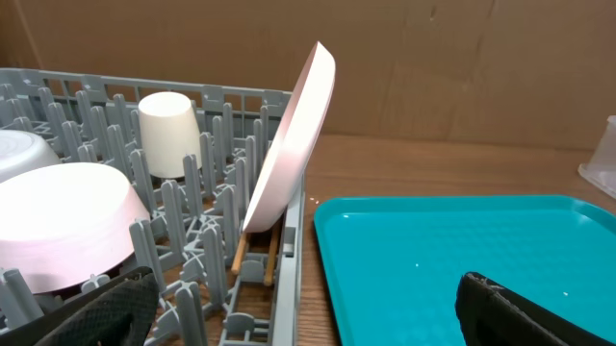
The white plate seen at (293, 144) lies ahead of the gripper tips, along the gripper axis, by 129 millimeters.
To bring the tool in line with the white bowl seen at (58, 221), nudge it left.
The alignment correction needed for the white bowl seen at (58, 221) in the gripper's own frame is 169 millimeters left and 49 millimeters down.
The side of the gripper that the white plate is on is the left.
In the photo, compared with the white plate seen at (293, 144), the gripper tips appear lower.
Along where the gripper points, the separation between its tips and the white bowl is 103 millimeters.
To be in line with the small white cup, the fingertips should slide 156 millimeters left.
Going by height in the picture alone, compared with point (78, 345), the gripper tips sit higher.
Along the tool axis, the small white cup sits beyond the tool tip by 264 millimeters.
